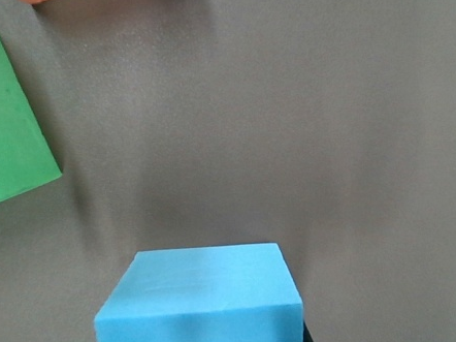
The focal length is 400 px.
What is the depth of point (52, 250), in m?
0.169
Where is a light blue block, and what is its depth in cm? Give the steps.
Location: (199, 325)
Opposite edges: (97, 338), (301, 338)
Size in the image = 301 - 97 = 204 px
Actual size ≈ 5.9 cm
Depth = focal length * actual size / size in the image = 400 * 5.9 / 204 = 11.6 cm
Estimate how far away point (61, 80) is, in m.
0.158
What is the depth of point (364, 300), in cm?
18.3
